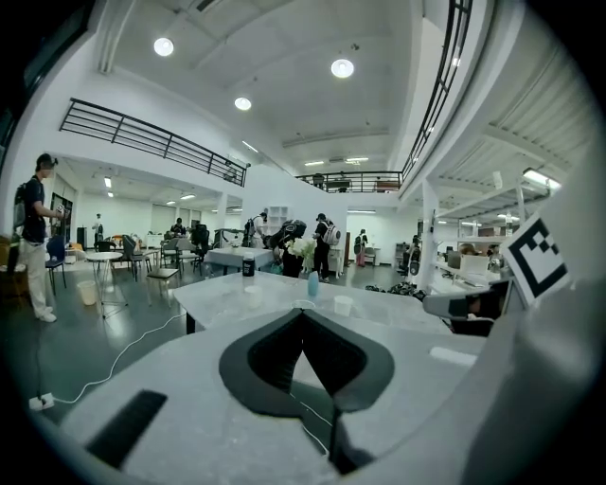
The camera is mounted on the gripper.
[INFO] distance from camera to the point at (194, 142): 331 cm
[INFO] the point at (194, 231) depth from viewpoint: 328 cm
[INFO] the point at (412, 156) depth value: 335 cm
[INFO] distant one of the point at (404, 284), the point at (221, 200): the point at (221, 200)
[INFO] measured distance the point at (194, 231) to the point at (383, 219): 647 cm
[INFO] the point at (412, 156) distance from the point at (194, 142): 668 cm
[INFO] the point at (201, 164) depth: 351 cm
